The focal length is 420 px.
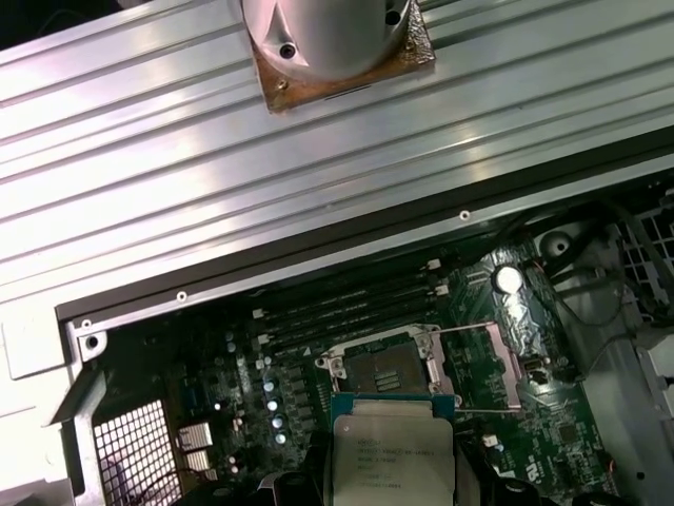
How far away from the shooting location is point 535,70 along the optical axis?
14.69 inches

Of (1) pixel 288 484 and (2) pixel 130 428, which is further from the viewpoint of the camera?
(2) pixel 130 428

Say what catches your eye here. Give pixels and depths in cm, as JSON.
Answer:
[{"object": "socket", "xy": [381, 371], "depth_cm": 32.8}, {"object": "cpu", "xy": [392, 454], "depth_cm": 15.0}]

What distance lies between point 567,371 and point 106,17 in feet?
1.719

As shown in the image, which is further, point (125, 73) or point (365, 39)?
point (125, 73)

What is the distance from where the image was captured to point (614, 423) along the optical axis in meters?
0.326

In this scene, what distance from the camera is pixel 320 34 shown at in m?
0.322

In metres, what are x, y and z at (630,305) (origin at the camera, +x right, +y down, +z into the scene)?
(0.234, 0.038, 0.331)

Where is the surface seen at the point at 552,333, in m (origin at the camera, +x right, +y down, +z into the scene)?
(0.167, 0.059, 0.324)

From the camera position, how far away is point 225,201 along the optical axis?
37.9cm

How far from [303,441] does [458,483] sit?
0.209m

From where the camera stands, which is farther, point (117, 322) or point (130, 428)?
point (130, 428)

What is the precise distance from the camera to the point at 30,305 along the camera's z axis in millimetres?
382

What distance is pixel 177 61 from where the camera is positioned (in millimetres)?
397

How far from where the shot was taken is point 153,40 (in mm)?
401

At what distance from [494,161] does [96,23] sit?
40.4cm

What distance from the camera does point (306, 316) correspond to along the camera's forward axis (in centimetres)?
33.9

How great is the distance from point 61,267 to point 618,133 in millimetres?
512
